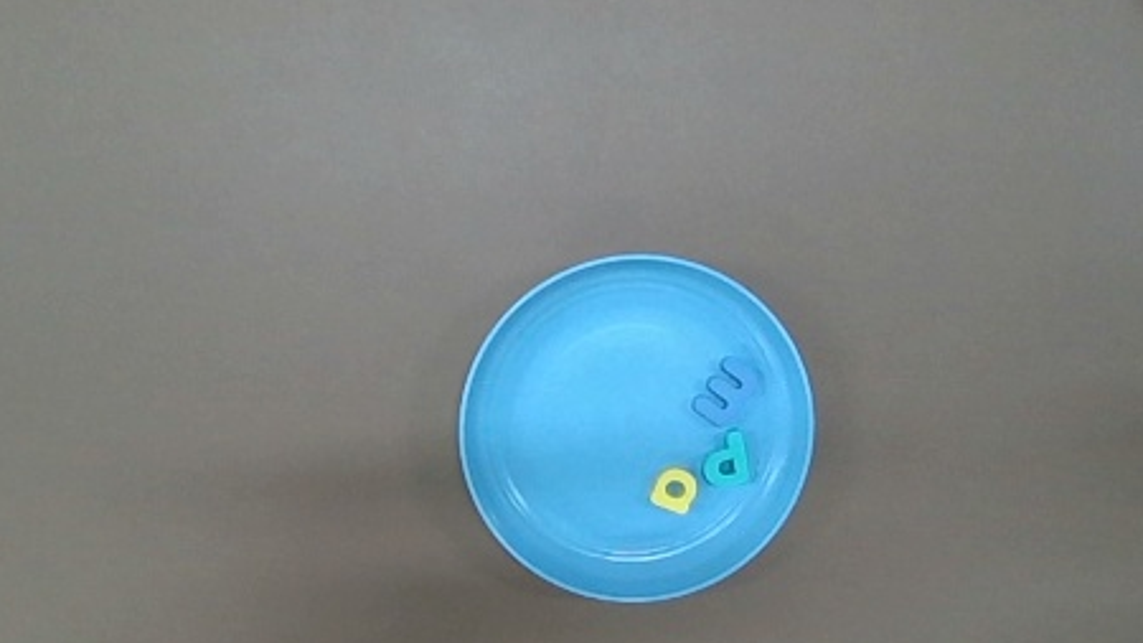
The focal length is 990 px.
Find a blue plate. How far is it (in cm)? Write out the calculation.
Pixel: (636, 369)
Edges: (461, 428), (814, 428)
Apparent size = 814 - 461 = 353 px
Real size ~ 19.6 cm
Distance = focal length * real size / apparent size = 990 * 19.6 / 353 = 55.0 cm
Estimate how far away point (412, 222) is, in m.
0.553
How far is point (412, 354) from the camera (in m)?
0.565
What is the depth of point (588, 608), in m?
0.590
